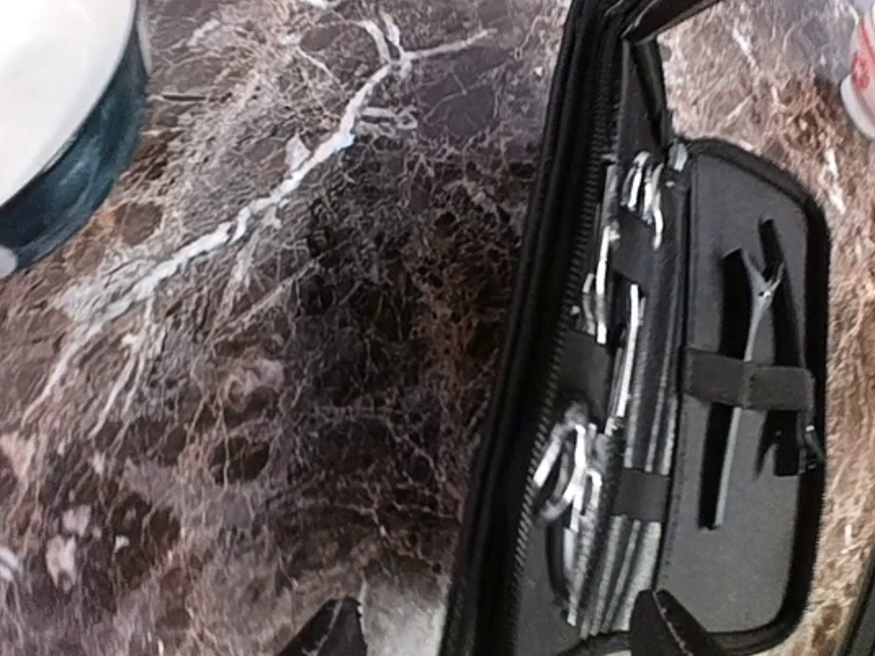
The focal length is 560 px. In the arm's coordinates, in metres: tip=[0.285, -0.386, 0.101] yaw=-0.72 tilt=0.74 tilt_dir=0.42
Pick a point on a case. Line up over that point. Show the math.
Case: pixel (738, 259)
Going straight down, the gripper lands at: (405, 556)
Gap right in the image ~ 0.138 m
Gap up in the image ~ 0.111 m
Image right, in the arm's axes = (cos(yaw), sin(yaw)) = (cos(-0.72), sin(-0.72)) = (0.752, -0.659)
Image up, in the arm's axes = (-sin(yaw), cos(yaw)) = (0.659, 0.752)
Move = gap right * image right + gap up * image up = 0.138 * (0.752, -0.659) + 0.111 * (0.659, 0.752) = (0.177, -0.007) m
Goal = tip + move = (0.285, -0.386) + (0.177, -0.007) = (0.462, -0.393) m
Length of the move = sqrt(0.177**2 + (-0.007)**2) = 0.177 m
Already lined up (within 0.02 m)? 0.177 >= 0.02, so no
